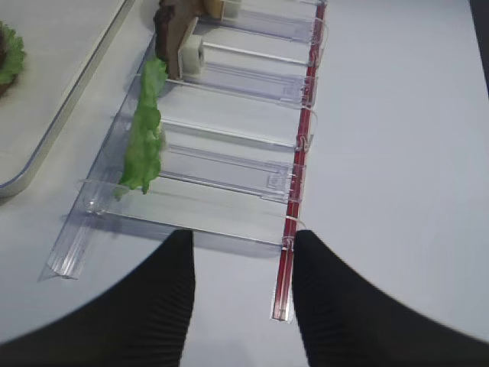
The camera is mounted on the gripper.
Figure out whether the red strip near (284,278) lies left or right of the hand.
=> right
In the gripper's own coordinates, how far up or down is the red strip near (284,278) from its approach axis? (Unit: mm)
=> down by 123
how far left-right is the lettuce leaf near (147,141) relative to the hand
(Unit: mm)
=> left by 67
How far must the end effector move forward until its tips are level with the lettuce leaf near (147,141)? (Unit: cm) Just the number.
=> 14.2
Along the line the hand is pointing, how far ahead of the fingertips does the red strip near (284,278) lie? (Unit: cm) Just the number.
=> 14.3
